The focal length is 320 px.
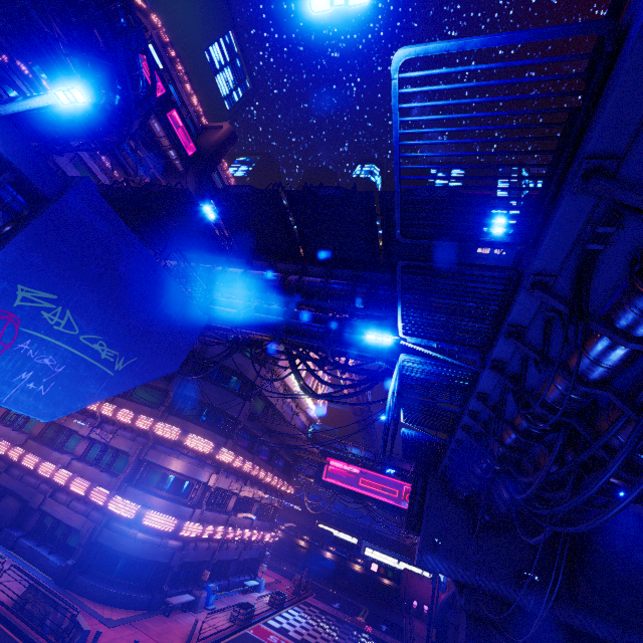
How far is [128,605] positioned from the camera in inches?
710

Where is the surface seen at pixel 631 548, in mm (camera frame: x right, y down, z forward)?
(16841, 12310, 17469)

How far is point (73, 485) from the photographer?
20.4m

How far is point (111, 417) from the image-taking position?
23250 mm

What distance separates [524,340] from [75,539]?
87.5 feet

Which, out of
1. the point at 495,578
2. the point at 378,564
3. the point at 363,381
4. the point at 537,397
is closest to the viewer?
the point at 537,397

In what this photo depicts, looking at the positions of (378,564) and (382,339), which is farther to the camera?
(378,564)

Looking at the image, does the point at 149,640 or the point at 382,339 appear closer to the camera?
the point at 382,339

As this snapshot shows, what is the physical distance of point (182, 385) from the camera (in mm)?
23531

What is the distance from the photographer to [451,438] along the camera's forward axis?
567 inches

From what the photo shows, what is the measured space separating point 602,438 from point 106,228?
1375 cm

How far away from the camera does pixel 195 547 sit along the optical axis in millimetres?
22078

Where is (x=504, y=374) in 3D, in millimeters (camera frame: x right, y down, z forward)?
(4335, 1247, 7602)

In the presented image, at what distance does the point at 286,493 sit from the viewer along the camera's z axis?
116 ft

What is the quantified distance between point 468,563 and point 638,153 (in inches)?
846

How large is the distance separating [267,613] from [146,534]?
45.5 feet

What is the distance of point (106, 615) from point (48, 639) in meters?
4.16

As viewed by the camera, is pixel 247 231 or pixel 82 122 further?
pixel 82 122

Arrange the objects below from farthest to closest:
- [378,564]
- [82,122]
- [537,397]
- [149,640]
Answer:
[378,564]
[82,122]
[149,640]
[537,397]

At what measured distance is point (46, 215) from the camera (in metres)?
8.56

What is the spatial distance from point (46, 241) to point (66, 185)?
171 cm

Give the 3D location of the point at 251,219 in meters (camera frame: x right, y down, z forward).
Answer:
(-3.63, -5.30, 16.72)

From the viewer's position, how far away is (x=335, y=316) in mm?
15516
